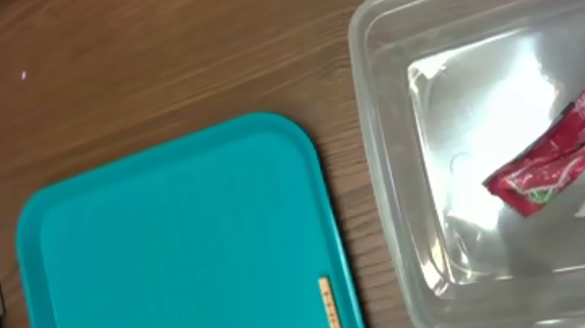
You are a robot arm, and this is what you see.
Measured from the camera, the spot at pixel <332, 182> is 15.5 in away.
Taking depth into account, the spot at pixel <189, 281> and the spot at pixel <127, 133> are 5.5 in apart.
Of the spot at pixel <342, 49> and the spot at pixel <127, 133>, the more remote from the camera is the spot at pixel <127, 133>.
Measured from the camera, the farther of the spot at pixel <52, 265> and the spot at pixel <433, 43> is the spot at pixel <52, 265>.
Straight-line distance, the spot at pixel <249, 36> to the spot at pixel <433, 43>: 5.8 in.
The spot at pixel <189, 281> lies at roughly 17.0 in from the camera.
